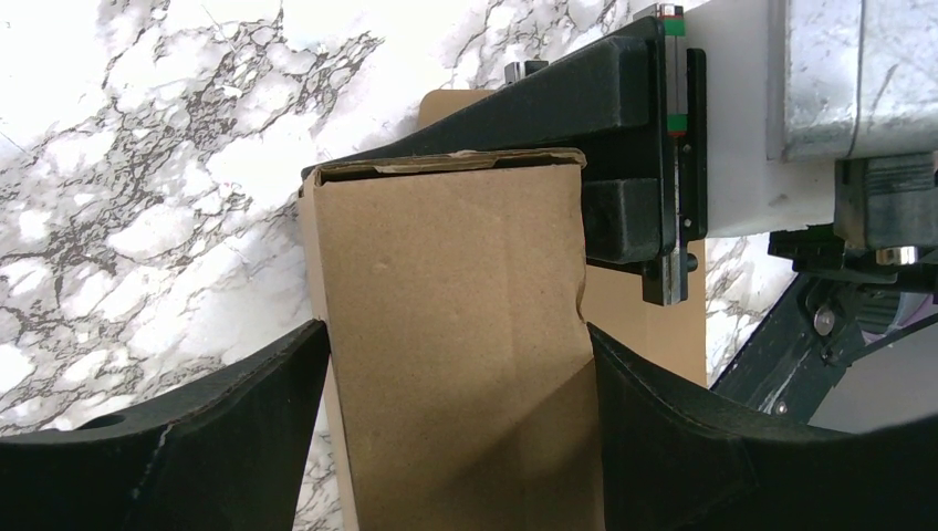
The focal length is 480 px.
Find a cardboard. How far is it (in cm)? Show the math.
Position in the image: (444, 242)
Edges: (333, 352), (587, 338)
Size in the image = sqrt((587 - 333)**2 + (352 - 338)**2) = 254 px
Real size ~ 6.0 cm
Distance = focal length * real size / size in the image = 480 * 6.0 / 254 = 11.3 cm
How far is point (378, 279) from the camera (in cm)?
10.5
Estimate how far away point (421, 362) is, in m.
0.11
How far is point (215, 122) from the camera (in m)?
0.25
